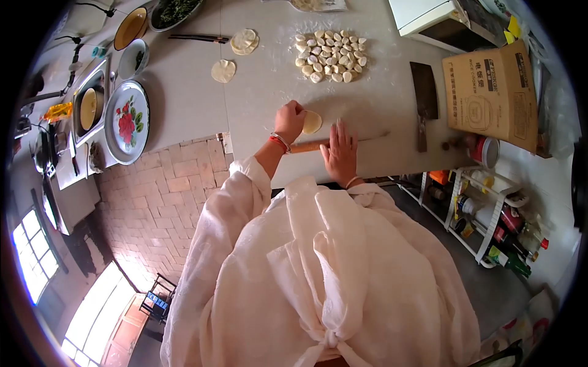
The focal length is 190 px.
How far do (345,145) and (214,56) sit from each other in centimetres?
46.7

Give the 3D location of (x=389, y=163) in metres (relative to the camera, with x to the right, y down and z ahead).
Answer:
(0.283, -0.065, 0.543)

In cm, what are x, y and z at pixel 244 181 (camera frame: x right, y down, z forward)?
(-10.3, -0.5, 34.5)

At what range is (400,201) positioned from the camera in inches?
42.80

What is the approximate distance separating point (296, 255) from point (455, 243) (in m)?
0.792

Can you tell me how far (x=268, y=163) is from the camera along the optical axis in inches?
14.94

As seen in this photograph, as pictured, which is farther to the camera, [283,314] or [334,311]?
[283,314]

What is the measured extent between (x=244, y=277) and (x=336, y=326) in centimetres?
10.8

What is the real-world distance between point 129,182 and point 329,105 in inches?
79.81

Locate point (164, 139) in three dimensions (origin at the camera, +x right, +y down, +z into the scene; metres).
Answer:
(-0.453, -0.150, 0.498)

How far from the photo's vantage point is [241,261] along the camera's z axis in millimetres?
193

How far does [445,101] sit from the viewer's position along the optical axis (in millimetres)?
458

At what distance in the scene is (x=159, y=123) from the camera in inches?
18.57

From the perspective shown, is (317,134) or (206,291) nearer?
(206,291)

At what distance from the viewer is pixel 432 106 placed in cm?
47.0

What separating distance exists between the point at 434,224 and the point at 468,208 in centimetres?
21.9

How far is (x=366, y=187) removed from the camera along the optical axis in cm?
44.2

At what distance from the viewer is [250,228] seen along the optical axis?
0.240m

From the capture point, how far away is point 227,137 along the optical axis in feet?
1.743

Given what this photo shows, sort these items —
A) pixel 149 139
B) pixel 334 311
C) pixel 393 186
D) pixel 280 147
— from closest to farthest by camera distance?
pixel 334 311
pixel 280 147
pixel 149 139
pixel 393 186

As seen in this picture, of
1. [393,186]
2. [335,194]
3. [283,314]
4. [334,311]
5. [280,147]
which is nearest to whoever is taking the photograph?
[334,311]

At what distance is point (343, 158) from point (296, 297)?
38.8 centimetres
